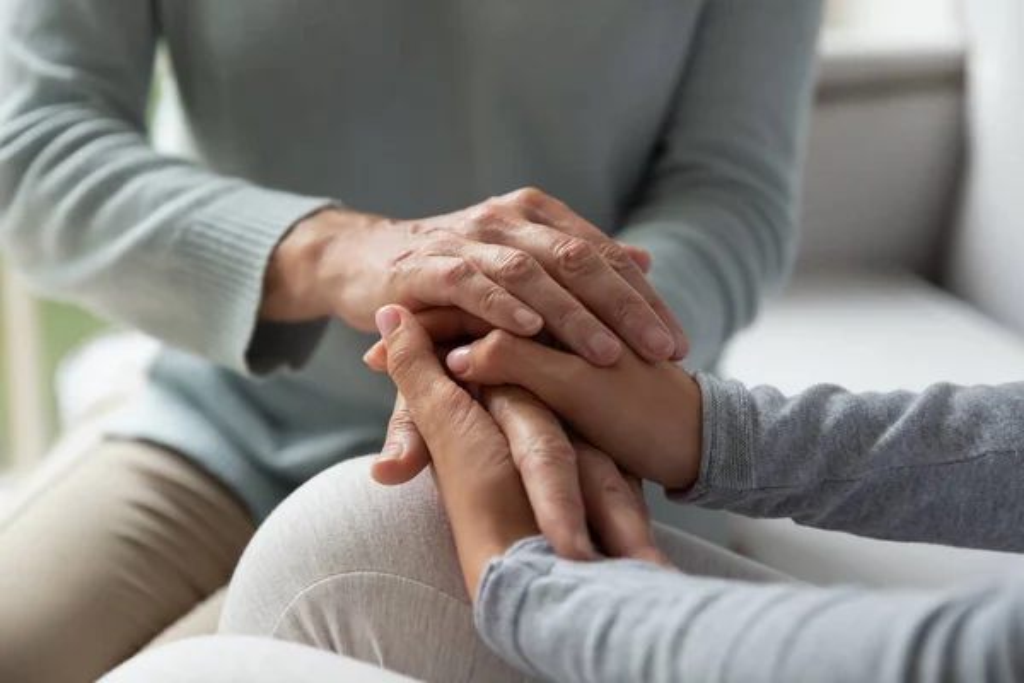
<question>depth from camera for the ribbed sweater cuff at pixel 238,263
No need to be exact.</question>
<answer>811 mm</answer>
